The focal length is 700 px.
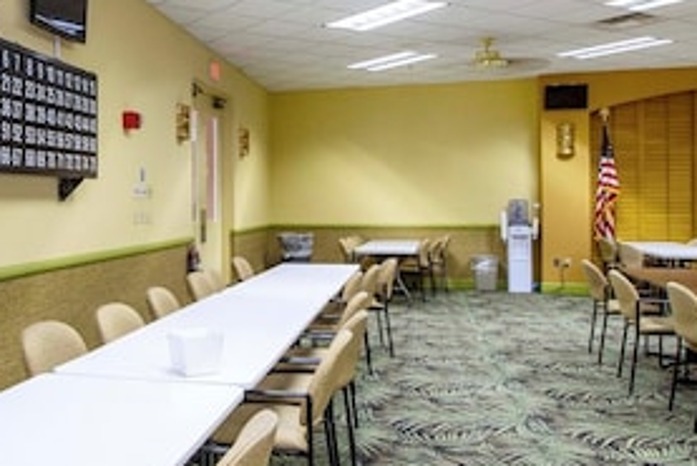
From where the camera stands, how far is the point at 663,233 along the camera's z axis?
35.5ft

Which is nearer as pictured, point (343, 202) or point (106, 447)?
point (106, 447)

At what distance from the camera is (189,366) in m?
2.35

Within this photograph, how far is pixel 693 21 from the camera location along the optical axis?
770 centimetres

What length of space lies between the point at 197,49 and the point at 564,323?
4832 mm

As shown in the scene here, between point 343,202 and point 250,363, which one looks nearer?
point 250,363

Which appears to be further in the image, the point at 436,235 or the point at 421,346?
the point at 436,235

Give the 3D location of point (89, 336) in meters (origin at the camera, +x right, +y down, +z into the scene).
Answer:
(-1.79, 0.72, 4.58)

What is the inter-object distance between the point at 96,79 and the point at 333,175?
6.60 m

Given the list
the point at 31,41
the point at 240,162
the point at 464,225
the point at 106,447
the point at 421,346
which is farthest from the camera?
the point at 464,225

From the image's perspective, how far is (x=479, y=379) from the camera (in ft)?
18.2

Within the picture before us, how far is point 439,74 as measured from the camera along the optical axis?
1012cm

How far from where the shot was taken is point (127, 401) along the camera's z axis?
2.02m

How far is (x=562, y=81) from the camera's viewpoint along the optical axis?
1041 cm

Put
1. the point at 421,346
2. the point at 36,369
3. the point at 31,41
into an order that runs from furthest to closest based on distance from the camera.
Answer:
1. the point at 421,346
2. the point at 31,41
3. the point at 36,369

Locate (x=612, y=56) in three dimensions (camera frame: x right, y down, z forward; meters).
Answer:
(3.04, -2.15, 9.39)

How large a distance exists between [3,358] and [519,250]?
7.94 metres

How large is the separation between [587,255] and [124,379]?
9075mm

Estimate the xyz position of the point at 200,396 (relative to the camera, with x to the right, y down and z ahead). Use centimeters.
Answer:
(-47, 50, 212)

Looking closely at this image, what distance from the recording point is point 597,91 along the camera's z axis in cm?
1045

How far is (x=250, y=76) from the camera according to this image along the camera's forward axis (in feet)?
31.3

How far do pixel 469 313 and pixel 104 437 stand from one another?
717cm

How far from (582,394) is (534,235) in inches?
211
